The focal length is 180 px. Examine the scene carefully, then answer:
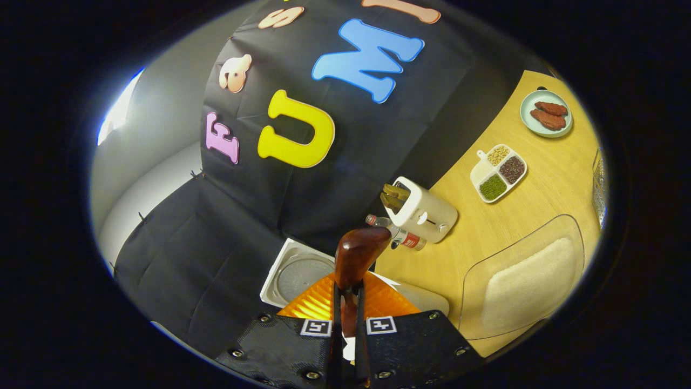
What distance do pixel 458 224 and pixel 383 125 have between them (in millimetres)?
422

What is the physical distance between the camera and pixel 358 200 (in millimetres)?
737

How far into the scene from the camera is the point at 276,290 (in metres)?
0.369

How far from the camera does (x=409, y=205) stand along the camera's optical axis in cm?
43.0

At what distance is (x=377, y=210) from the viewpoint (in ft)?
2.447

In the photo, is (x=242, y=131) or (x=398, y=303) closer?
(x=398, y=303)

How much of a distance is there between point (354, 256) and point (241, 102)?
2.822ft

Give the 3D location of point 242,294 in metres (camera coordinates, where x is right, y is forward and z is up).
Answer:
(-0.617, 0.723, -0.644)

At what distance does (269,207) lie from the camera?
0.882 meters

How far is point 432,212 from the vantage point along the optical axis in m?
0.401

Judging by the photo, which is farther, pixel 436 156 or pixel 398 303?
pixel 436 156

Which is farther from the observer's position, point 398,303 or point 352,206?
point 352,206

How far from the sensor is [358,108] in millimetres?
506

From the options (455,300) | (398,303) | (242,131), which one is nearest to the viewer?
(398,303)

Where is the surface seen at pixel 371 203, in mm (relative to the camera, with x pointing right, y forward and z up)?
(102, 733, -30)

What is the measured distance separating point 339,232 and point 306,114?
0.639 meters

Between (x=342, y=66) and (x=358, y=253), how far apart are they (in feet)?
2.009

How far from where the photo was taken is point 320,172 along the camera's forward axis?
701 mm

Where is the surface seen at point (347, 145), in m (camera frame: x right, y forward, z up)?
(0.001, 0.604, 0.213)

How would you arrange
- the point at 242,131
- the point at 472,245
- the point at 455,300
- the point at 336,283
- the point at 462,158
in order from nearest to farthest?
1. the point at 336,283
2. the point at 455,300
3. the point at 472,245
4. the point at 462,158
5. the point at 242,131

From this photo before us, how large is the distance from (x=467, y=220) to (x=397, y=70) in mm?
545

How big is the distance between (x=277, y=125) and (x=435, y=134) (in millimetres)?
594

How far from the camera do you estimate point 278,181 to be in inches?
30.55
